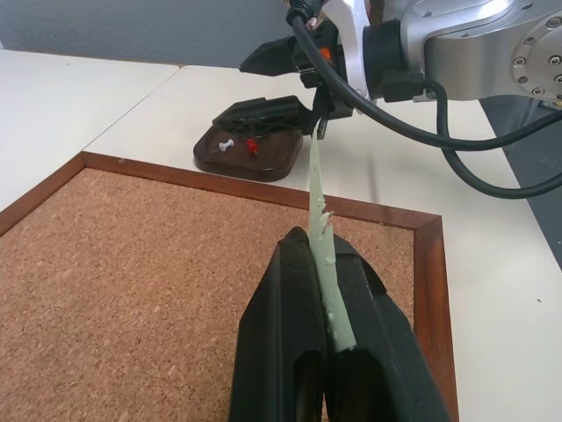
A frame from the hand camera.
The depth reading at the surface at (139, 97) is 42 centimeters.
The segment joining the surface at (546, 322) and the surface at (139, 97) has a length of 45 centimeters.
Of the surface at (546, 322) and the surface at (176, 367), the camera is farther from the surface at (546, 322).
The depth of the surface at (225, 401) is 15 centimeters.
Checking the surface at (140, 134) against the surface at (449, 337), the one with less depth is the surface at (449, 337).
